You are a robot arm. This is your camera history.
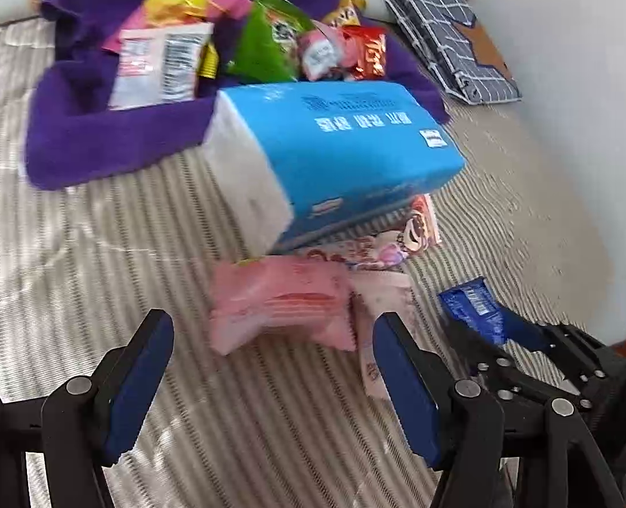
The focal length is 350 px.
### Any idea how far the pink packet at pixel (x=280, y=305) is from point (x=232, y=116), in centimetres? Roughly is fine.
They're about 10 cm apart.

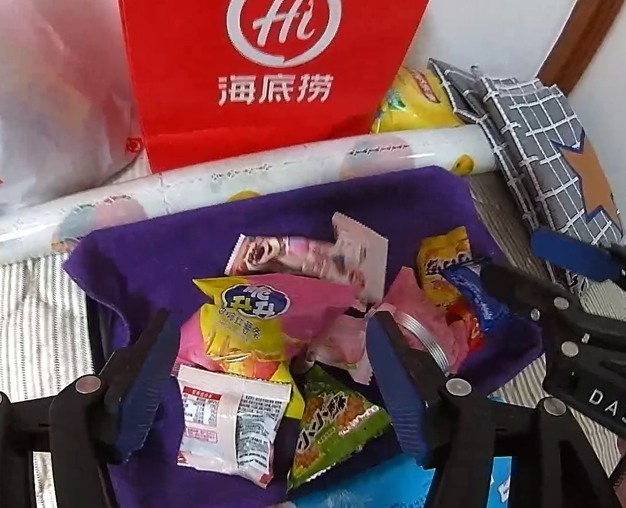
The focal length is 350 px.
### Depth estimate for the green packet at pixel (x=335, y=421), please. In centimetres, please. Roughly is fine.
The camera is 18 cm from the green packet at pixel (x=335, y=421).

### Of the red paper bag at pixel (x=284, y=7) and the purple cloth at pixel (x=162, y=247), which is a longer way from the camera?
The purple cloth sits farther back.

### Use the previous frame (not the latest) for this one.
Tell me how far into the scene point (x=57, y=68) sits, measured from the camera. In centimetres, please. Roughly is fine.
That's 15 cm.

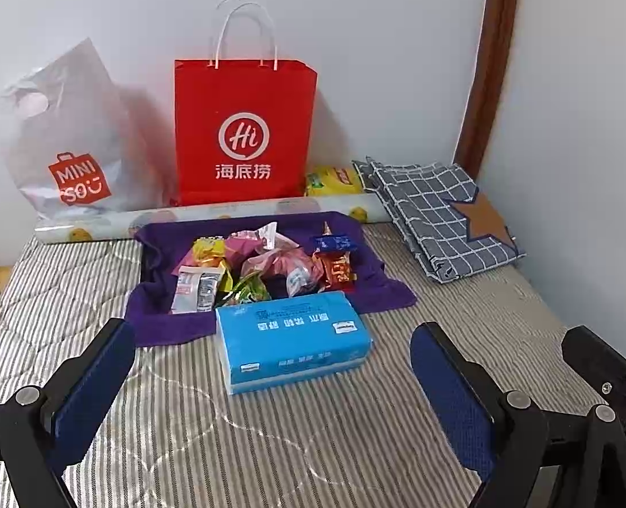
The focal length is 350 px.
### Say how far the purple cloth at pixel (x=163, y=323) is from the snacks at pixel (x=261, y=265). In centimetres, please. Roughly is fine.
15 cm

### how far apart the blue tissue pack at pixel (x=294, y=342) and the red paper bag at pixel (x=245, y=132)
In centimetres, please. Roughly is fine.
Roughly 36 cm in a straight line.

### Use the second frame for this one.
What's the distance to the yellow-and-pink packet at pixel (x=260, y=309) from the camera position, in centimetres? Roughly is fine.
It's roughly 20 cm from the lens.

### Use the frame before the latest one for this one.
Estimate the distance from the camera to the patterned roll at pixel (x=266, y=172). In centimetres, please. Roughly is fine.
The depth is 27 cm.

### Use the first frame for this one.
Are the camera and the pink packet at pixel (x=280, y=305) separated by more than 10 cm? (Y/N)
Y

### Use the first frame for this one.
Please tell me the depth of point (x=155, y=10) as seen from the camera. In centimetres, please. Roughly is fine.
About 19 cm.

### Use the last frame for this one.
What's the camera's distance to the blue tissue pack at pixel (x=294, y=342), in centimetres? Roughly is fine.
The depth is 35 cm.

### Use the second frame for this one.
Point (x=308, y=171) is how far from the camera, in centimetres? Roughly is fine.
28 cm, roughly.

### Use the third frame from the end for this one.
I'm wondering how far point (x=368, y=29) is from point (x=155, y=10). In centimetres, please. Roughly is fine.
Around 19 cm.

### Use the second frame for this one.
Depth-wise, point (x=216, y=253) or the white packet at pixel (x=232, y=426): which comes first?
The white packet at pixel (x=232, y=426), I think.

